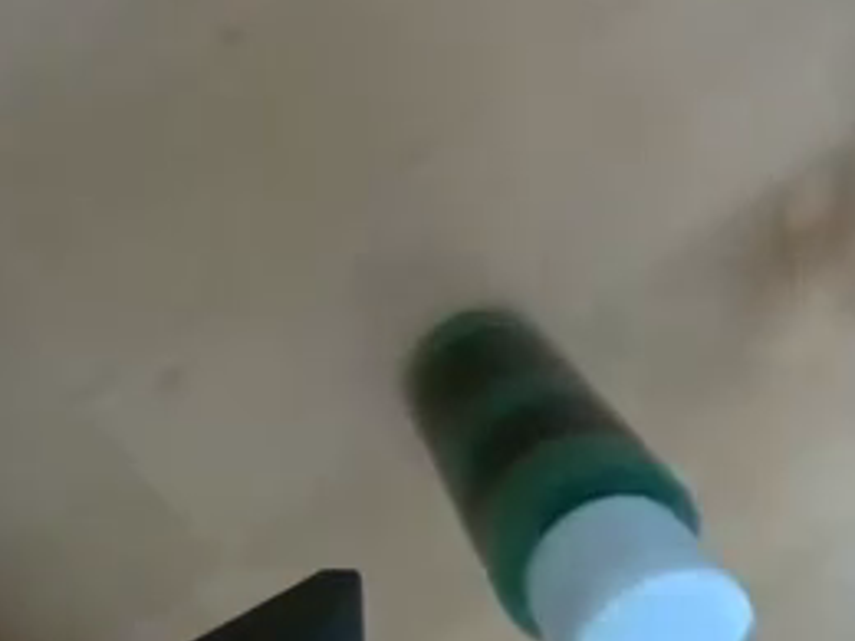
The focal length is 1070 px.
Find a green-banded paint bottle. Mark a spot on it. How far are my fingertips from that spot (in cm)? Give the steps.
Where the fingertips would meet: pixel (647, 620), depth: about 11.0 cm
Green-banded paint bottle: pixel (580, 517), depth: about 15.4 cm
Forward = object depth - fingertip depth = 15.4 - 11.0 = 4.4 cm
Right of the fingertips: about -0.6 cm
Down from the fingertips: about -0.7 cm
Total distance = sqrt(forward^2 + right^2 + down^2) = sqrt(4.4^2 + (-0.6)^2 + (-0.7)^2) = 4.5 cm
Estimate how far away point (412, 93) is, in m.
0.200
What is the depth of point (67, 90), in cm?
18.2
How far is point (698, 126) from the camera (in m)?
0.220
